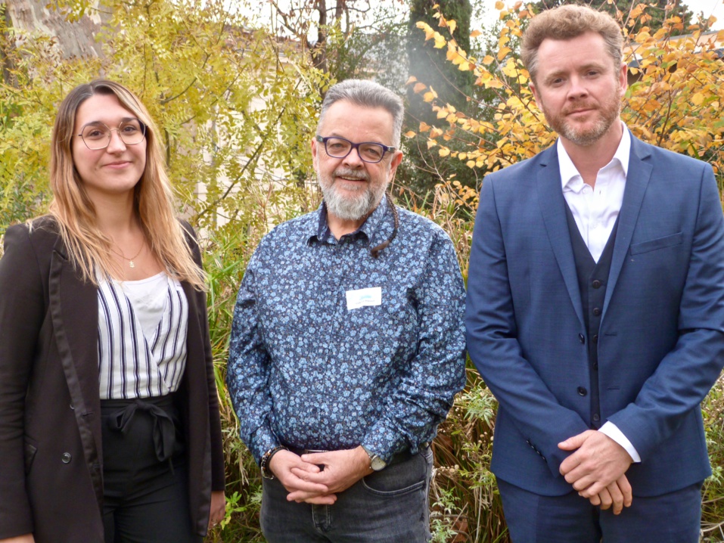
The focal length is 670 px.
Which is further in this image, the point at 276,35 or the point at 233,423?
the point at 276,35

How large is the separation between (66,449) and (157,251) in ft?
2.46

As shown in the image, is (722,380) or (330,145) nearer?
(330,145)

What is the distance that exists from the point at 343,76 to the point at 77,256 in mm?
10468

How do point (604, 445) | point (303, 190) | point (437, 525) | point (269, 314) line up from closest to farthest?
1. point (604, 445)
2. point (269, 314)
3. point (437, 525)
4. point (303, 190)

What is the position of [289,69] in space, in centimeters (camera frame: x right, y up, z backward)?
(-53, 148, -495)

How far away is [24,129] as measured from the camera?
431cm

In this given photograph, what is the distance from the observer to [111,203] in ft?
8.02

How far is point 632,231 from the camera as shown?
2191 millimetres

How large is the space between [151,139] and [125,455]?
1140 mm

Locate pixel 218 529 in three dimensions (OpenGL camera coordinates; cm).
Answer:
(-75, -136, -354)

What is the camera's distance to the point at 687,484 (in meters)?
2.19

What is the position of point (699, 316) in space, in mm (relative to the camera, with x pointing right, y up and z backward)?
(1066, -142, -2133)

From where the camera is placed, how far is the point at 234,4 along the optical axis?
4969 mm

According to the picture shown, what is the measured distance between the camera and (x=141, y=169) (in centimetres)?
247

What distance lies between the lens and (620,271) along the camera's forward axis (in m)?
2.18

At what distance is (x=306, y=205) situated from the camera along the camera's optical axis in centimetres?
499

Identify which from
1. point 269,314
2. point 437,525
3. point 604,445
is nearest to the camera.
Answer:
point 604,445

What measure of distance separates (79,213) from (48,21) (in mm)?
4581

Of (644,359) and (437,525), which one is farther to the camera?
(437,525)

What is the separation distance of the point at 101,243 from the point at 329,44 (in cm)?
520

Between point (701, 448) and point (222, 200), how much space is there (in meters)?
3.77

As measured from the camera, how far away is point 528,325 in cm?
230
